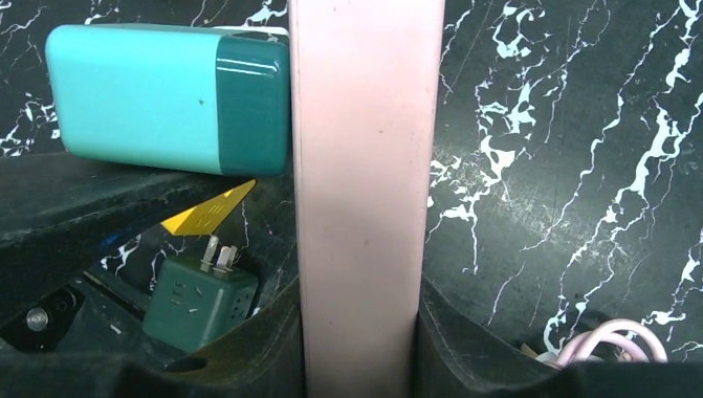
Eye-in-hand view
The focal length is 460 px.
**Question:** How much more depth does the green cube near (x=198, y=296) have than the point at (x=2, y=203)? No need to be exact.
**Answer:** 0.23 metres

**Question:** How much more depth does the point at (x=118, y=345) have than the point at (x=602, y=71)? No need to be exact.
**Answer:** 0.05 metres

**Question:** How much more depth does the point at (x=548, y=65) have than the point at (x=374, y=291)? No need to be exact.
**Answer:** 0.24 metres

**Question:** what is distance between the point at (x=602, y=71) and the green cube near (x=198, y=296)
No need to be exact.
**Answer:** 0.33 metres

**Question:** I'd like the distance from the camera to the point at (x=546, y=82). No need to be exact.
**Answer:** 0.34 metres

**Question:** Depth estimate for the point at (x=555, y=301), please. No need to be exact.
**Answer:** 0.33 metres

